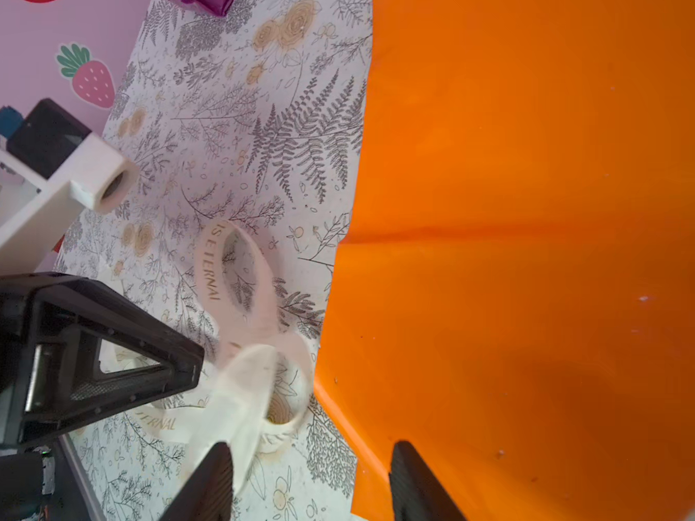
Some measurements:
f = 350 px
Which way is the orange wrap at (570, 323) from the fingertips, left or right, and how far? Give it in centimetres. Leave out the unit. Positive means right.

+10.0

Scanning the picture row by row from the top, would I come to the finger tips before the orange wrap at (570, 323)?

no

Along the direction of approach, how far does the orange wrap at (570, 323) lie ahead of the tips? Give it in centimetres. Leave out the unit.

4.6

